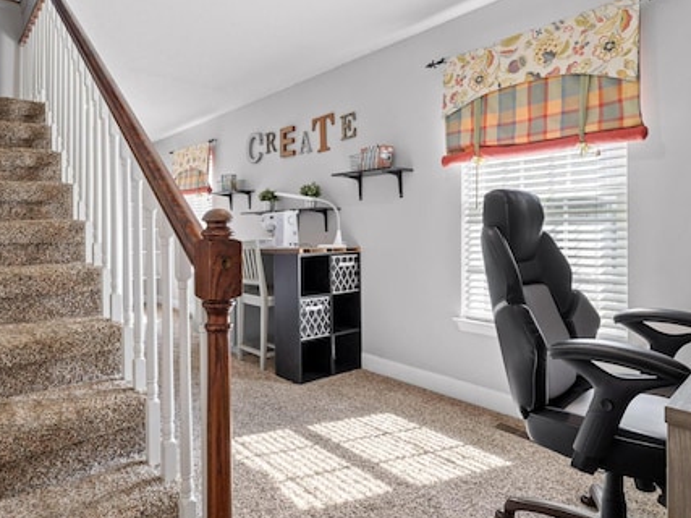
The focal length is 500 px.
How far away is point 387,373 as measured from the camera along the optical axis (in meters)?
3.63

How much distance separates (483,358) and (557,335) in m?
1.29

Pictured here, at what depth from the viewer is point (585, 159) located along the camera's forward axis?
258 centimetres

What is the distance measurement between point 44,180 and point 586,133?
2690 millimetres

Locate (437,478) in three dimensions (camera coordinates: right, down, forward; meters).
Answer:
(0.38, 0.91, 2.15)

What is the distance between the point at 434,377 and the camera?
329 cm

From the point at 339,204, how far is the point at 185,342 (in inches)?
110

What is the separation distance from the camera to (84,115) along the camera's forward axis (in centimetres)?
200

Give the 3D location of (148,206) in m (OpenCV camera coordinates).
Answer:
(-0.58, -0.15, 1.43)

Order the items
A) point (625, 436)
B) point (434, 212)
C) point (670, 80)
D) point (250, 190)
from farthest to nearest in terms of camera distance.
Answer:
point (250, 190), point (434, 212), point (670, 80), point (625, 436)

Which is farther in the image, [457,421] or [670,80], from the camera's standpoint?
[457,421]

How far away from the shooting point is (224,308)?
1170 mm

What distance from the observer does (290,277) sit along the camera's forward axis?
140 inches

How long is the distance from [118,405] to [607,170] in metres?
2.39

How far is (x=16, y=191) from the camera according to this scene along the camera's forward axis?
2.16m

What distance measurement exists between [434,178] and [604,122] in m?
1.07

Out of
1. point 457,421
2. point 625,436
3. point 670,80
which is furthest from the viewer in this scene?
point 457,421

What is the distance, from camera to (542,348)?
4.87ft

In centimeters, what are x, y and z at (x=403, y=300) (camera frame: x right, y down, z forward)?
(40, 28, 351)

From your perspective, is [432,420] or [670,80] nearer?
[670,80]

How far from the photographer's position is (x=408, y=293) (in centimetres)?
348

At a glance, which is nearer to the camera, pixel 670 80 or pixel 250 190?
pixel 670 80

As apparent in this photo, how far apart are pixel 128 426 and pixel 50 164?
1565 millimetres
